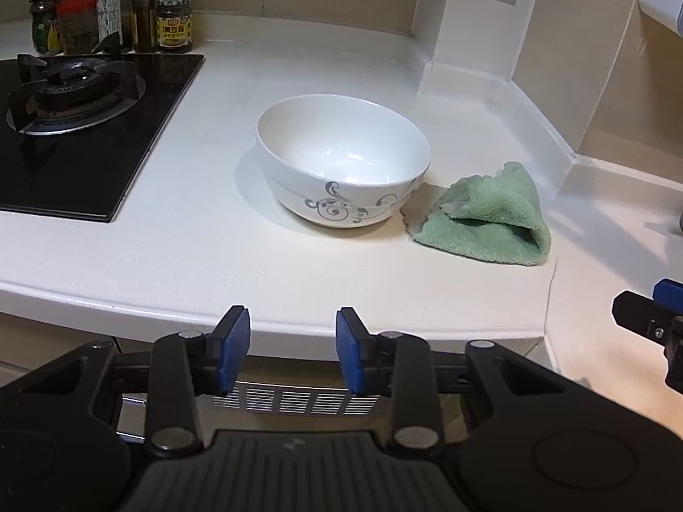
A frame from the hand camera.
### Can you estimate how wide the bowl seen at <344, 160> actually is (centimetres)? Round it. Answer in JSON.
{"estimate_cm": 14}

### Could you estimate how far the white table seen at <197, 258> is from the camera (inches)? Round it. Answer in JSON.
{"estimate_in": 13}

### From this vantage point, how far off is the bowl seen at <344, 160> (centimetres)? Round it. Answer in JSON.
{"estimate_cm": 43}

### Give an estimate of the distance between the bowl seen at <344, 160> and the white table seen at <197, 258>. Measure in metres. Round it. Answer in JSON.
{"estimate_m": 0.19}

